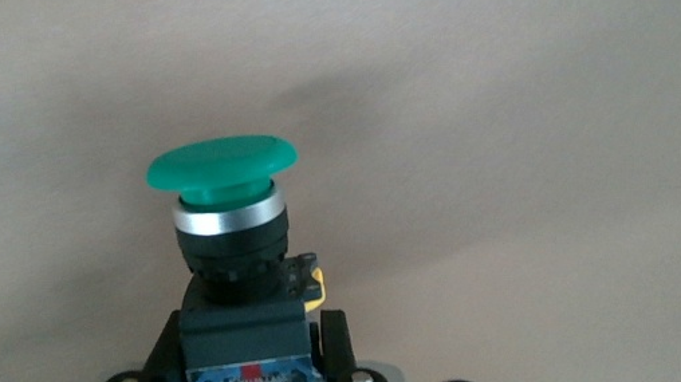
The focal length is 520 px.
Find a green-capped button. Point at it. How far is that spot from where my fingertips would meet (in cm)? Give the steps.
Where the fingertips would meet: pixel (257, 337), depth ≈ 16.4 cm
Green-capped button: pixel (224, 172), depth ≈ 12.6 cm
Ahead = object depth − fingertip depth = 12.6 − 16.4 = -3.8 cm
Right of the fingertips ≈ -0.5 cm
Down from the fingertips ≈ -5.4 cm
Straight-line distance = √(ahead² + right² + down²) = √((-3.8)² + (-0.5)² + (-5.4)²) = 6.6 cm
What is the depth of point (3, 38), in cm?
17.3
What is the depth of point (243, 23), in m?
0.176
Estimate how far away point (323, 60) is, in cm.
18.1
